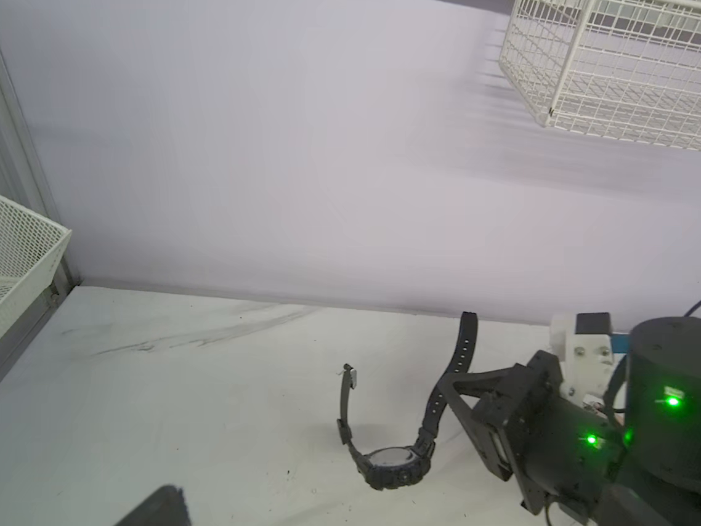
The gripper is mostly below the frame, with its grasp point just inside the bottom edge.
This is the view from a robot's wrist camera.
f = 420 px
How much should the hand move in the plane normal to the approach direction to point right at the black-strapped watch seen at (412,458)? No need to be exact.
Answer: 1 cm right, then 19 cm down
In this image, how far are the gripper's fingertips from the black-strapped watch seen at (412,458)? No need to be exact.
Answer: approximately 26 cm
